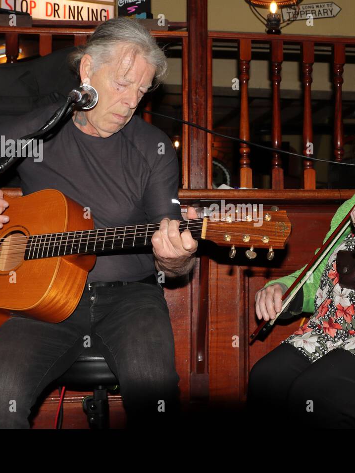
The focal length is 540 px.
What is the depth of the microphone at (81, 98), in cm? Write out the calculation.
Edge pixels: (73, 105), (96, 90)
Physical size parallel to the image plane ~ 7.3 cm
Size in the image = sqrt((96 - 73)**2 + (105 - 90)**2) = 27 px
Depth = focal length * physical size / size in the image = 540 * 7.3 / 27 = 146.0 cm
